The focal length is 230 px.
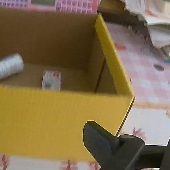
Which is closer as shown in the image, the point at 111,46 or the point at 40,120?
the point at 40,120

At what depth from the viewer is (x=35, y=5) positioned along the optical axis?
0.63 meters

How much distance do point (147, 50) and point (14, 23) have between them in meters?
0.36

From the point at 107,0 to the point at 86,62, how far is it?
36.5cm

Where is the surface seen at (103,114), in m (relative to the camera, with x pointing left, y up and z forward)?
(-0.021, -0.032, 0.249)

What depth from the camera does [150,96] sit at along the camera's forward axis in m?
0.45

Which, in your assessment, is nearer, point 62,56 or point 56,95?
point 56,95

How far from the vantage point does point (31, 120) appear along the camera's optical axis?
9.54 inches

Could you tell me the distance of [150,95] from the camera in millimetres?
448

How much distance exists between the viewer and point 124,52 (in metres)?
0.56

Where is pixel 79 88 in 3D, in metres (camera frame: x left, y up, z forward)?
(0.009, -0.007, 0.415)

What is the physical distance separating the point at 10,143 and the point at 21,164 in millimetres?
33

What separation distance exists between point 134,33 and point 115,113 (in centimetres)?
46.6

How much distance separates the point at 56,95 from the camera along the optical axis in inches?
8.76

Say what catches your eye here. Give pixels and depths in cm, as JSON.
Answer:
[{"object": "small white packet", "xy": [51, 79], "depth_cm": 39.3}]

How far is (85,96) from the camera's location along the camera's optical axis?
227mm

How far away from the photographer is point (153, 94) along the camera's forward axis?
17.90 inches

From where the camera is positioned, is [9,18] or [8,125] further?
[9,18]
